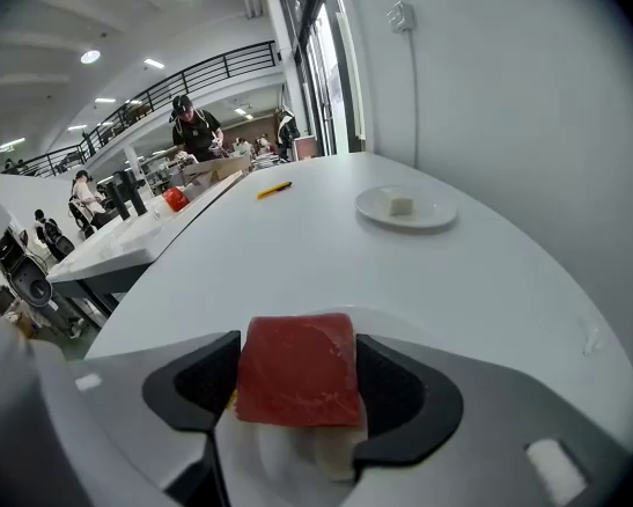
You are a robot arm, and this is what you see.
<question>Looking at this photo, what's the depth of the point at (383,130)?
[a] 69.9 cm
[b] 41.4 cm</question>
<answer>[a]</answer>
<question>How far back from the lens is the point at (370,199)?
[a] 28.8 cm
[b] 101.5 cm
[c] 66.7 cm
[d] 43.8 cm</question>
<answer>[a]</answer>
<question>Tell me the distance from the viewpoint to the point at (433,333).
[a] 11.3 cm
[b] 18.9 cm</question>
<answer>[a]</answer>
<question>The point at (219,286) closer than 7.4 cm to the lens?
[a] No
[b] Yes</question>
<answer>[a]</answer>
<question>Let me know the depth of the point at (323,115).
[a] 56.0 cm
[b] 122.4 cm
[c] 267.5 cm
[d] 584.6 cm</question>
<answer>[c]</answer>
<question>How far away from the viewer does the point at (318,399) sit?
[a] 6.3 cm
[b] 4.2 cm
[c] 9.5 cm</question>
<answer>[a]</answer>
